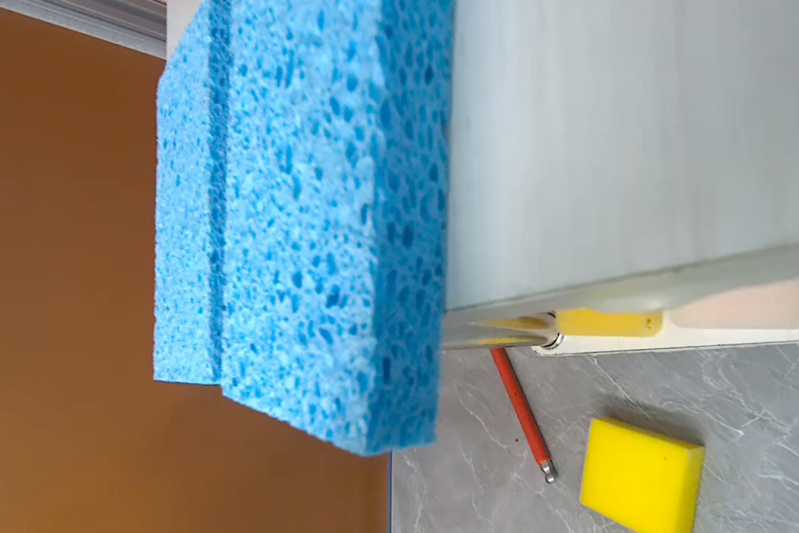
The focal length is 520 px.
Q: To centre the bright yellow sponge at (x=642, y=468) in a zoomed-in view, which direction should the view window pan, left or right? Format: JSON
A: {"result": "right"}
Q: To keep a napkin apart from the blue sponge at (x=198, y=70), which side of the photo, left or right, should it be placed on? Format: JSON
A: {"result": "right"}
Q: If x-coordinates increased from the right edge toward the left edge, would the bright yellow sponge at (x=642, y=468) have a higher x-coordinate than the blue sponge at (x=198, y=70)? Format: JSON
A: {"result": "no"}
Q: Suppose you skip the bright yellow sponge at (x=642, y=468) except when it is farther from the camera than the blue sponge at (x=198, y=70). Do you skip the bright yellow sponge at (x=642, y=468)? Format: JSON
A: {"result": "no"}
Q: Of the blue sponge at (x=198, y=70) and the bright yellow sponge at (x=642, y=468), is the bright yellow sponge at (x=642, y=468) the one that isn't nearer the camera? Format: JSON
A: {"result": "yes"}
